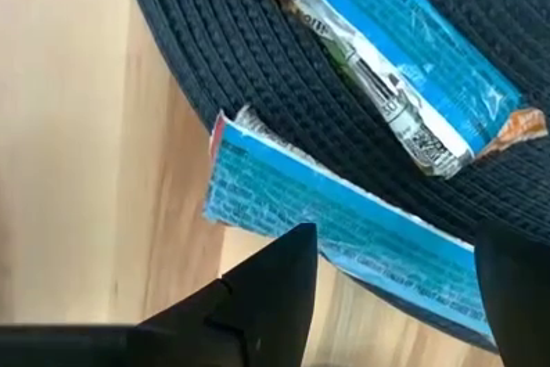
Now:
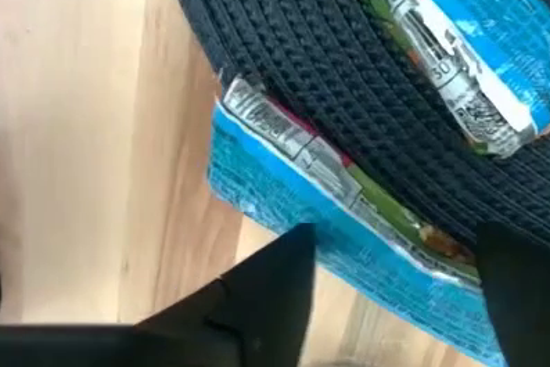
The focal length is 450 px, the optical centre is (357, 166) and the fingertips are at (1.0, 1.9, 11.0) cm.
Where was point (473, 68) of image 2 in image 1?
[415, 105]
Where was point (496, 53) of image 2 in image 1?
[435, 92]
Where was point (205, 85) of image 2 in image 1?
[184, 120]
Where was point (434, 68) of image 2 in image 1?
[383, 106]
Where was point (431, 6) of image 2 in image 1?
[377, 55]
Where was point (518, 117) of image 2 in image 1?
[456, 144]
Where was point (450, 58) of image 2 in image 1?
[396, 98]
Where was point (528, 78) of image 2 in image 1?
[463, 111]
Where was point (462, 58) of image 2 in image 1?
[406, 97]
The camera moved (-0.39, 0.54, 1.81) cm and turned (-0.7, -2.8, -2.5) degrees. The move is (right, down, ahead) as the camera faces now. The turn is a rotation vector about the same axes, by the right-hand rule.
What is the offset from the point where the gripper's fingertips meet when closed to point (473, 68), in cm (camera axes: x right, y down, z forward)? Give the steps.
Match in image 1: (415, 105)
Lens distortion: small
Corrected for the turn = (415, 105) rotated by (0.7, 2.8, 2.5) degrees = (440, 102)
Shift in y = 102 − 68 = 34 px
Pixels from centre = 102 − 166 = -64 px
Depth = (focal length × move down − pixels from centre × move ahead) / shift = (450 × 0.54 − (-64) × 1.81) / 34 = (243 − (-115.84)) / 34 = 358.84 / 34 = 10.6 cm
Right of the camera = (x − centre x) × depth / focal length = (473 − 357) × 10.6 / 450 = 2.7 cm
Down from the camera = (y − centre y) × depth / focal length = (68 − 166) × 10.6 / 450 = -2.3 cm
Offset = (right, down, depth) − fingertips = (2.7, -2.3, 10.6) − (1.0, 1.9, 11.0) = (1.7, -4.2, -0.4) cm
Would the fingertips close on that exact spot? no
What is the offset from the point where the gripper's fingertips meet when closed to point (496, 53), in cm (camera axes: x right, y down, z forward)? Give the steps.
Match in image 1: (435, 92)
Lens distortion: small
Corrected for the turn = (435, 92) rotated by (0.7, 2.8, 2.5) degrees = (461, 90)
Shift in y = 90 − 53 = 37 px
Pixels from centre = 90 − 166 = -76 px
Depth = (focal length × move down − pixels from centre × move ahead) / shift = (450 × 0.54 − (-76) × 1.81) / 37 = (243 − (-137.56)) / 37 = 380.56 / 37 = 10.3 cm
Right of the camera = (x − centre x) × depth / focal length = (496 − 357) × 10.3 / 450 = 3.2 cm
Down from the camera = (y − centre y) × depth / focal length = (53 − 166) × 10.3 / 450 = -2.6 cm
Offset = (right, down, depth) − fingertips = (3.2, -2.6, 10.3) − (1.0, 1.9, 11.0) = (2.2, -4.5, -0.7) cm
Would the fingertips close on that exact spot? no
